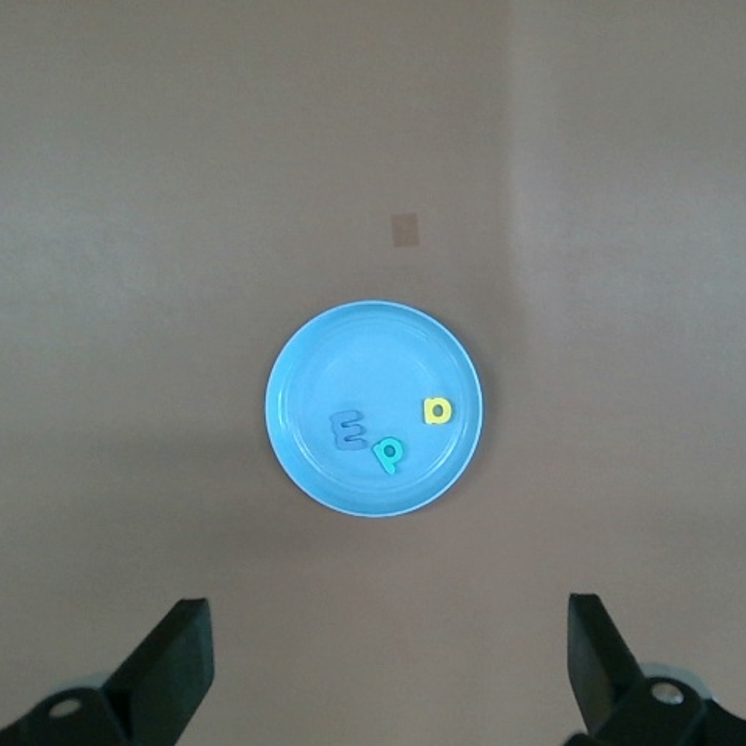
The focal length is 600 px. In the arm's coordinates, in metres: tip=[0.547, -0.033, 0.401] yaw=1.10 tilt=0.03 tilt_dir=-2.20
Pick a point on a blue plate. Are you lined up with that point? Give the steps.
Blue plate: at (348, 350)
Going straight down, the gripper lands at: (431, 411)
Gap right in the picture ≈ -0.075 m
Gap up in the picture ≈ 0.057 m
Picture right, in the arm's axes = (cos(yaw), sin(yaw)) = (cos(1.10), sin(1.10)) = (0.454, 0.891)
Picture up, in the arm's axes = (-sin(yaw), cos(yaw)) = (-0.891, 0.454)
Move = gap right × picture right + gap up × picture up = -0.075 × (0.454, 0.891) + 0.057 × (-0.891, 0.454) = (-0.085, -0.041) m
Goal = tip + move = (0.547, -0.033) + (-0.085, -0.041) = (0.462, -0.074) m
Distance to move = √((-0.085)² + (-0.041)²) = 0.094 m
Lined up (within 0.02 m)? 0.094 ≥ 0.02, so no
